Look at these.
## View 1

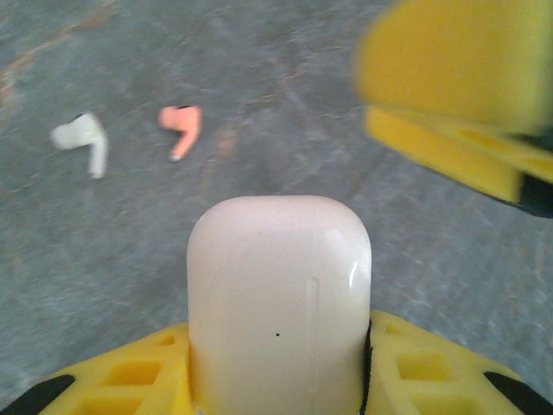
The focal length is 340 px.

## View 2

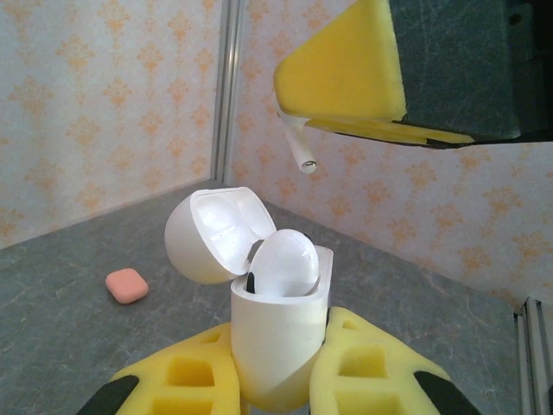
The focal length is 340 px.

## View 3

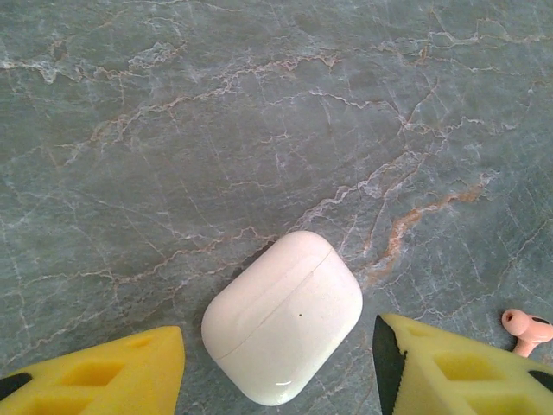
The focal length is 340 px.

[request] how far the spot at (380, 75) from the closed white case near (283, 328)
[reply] 145 mm
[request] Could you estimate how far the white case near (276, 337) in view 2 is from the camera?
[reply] 65 mm
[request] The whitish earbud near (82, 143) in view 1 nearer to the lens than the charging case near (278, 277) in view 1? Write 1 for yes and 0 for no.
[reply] 0
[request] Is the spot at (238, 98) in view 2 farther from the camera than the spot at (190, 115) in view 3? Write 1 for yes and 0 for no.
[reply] 1
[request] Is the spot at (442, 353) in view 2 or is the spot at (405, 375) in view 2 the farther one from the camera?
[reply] the spot at (442, 353) in view 2
